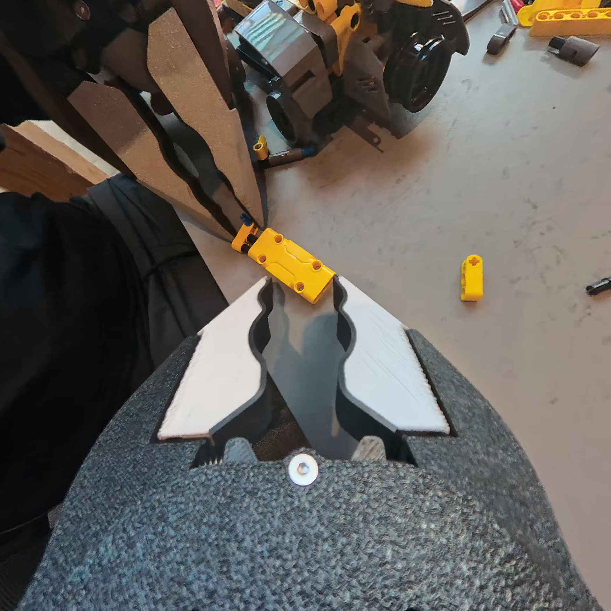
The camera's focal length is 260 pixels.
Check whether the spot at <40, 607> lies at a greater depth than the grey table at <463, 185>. no
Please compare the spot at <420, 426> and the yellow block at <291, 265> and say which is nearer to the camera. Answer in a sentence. It looks like the spot at <420, 426> is nearer.
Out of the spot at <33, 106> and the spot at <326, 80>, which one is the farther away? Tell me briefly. The spot at <33, 106>, by depth.
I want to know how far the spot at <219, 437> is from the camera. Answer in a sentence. It's roughly 6.3 cm from the lens.
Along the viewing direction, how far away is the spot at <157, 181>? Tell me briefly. About 14.5 cm.
